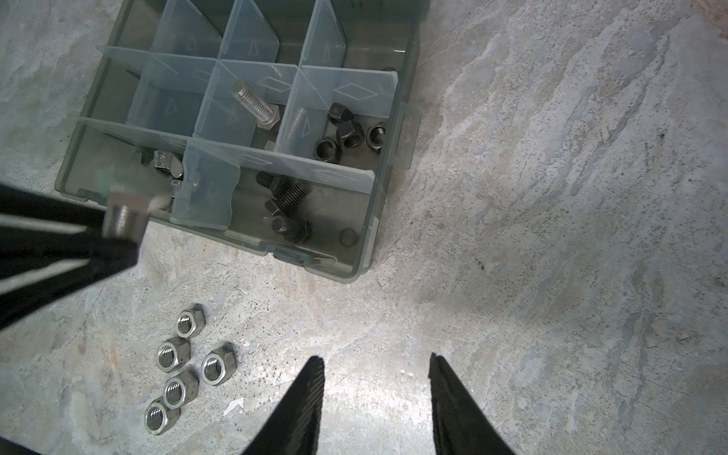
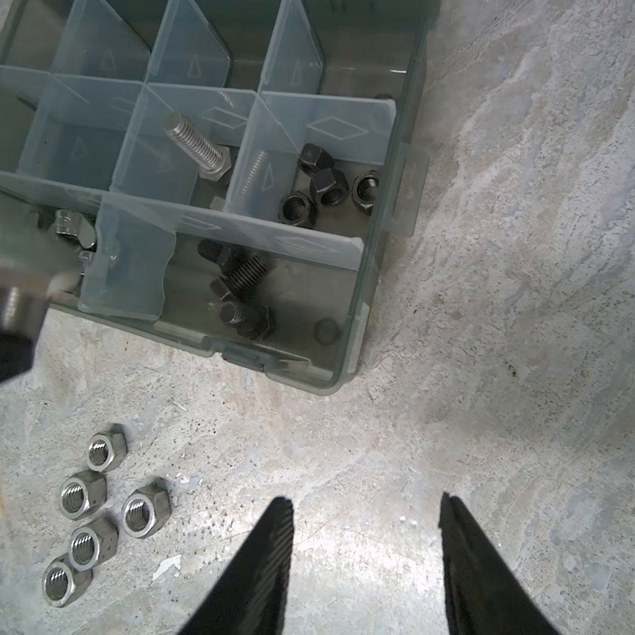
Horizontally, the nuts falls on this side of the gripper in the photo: left
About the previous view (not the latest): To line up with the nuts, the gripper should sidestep left.
